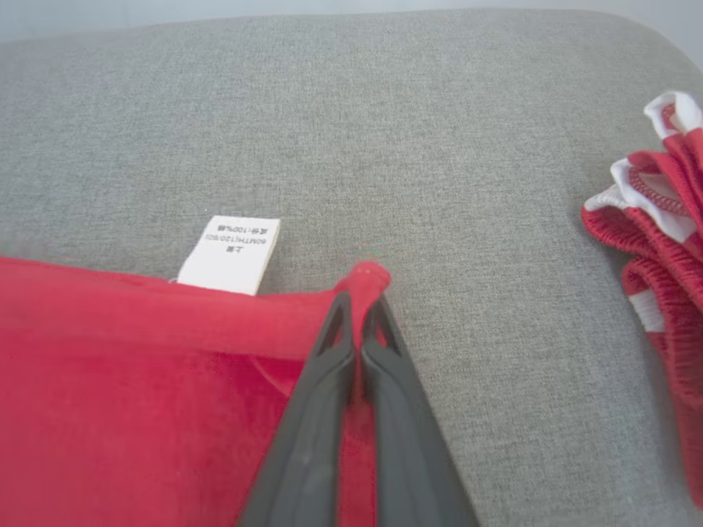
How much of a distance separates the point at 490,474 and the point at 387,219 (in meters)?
0.11

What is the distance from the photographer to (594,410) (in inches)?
5.01

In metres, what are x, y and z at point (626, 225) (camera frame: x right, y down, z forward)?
(0.118, -0.017, 0.148)

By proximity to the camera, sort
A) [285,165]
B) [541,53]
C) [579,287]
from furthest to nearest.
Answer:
[541,53] → [285,165] → [579,287]

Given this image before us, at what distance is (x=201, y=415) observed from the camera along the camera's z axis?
125mm

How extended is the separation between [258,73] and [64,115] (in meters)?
0.11

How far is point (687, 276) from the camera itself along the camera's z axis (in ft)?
0.39

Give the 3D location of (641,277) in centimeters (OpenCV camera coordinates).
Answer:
(12.3, 0.6, 14.4)

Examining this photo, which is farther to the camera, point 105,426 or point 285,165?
point 285,165

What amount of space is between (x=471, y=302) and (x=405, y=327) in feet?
0.10

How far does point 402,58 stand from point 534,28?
0.11 m

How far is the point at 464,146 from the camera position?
19.1cm

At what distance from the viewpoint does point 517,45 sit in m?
0.25

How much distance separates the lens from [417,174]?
181 millimetres

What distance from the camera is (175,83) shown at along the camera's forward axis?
222 mm

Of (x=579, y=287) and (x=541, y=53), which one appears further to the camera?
(x=541, y=53)

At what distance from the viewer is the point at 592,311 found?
0.15 m

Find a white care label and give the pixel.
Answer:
[231, 253]
